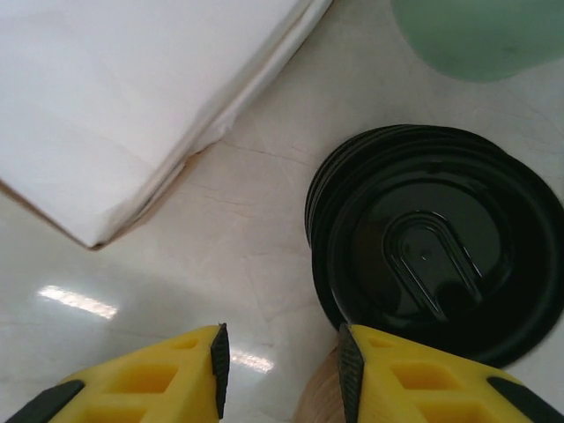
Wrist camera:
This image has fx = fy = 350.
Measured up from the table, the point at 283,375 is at 0 millimetres.
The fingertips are 109 millimetres off the table.
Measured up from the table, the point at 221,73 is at 60 millimetres.
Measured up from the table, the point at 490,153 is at 75 millimetres.
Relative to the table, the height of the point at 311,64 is 0 millimetres.
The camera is 195 millimetres above the table.
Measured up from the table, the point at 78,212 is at 59 millimetres.
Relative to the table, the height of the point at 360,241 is 59 millimetres.
